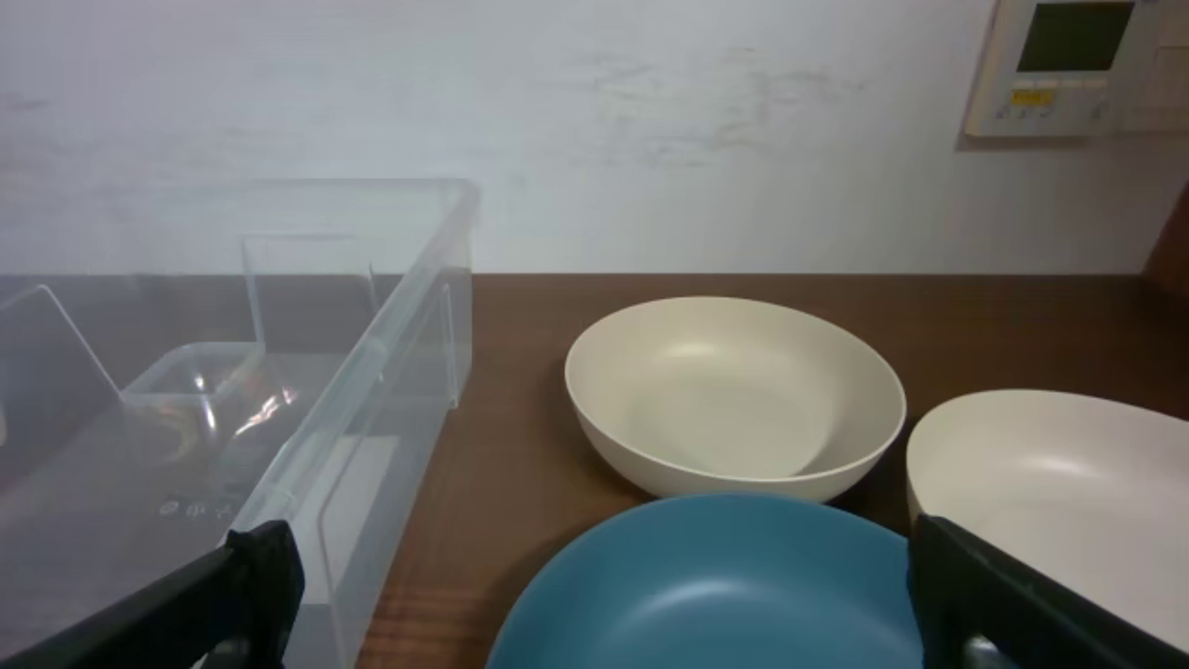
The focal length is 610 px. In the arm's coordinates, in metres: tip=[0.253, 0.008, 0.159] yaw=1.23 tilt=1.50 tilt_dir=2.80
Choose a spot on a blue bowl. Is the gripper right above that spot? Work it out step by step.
Blue bowl: at (740, 582)
Where the gripper would land: below the image
Gap right in the image: about 0.068 m
Gap up in the image: about 0.122 m
Image right, in the arm's axes = (cos(yaw), sin(yaw)) = (cos(1.23), sin(1.23)) = (0.334, 0.942)
Image up, in the arm's axes = (-sin(yaw), cos(yaw)) = (-0.942, 0.334)
Move = gap right * image right + gap up * image up = 0.068 * (0.334, 0.942) + 0.122 * (-0.942, 0.334) = (-0.092, 0.105) m
New position = tip + move = (0.253, 0.008) + (-0.092, 0.105) = (0.161, 0.113) m
Distance to move = sqrt((-0.092)^2 + 0.105^2) = 0.140 m
Lined up (within 0.02 m)? 0.140 >= 0.02, so no
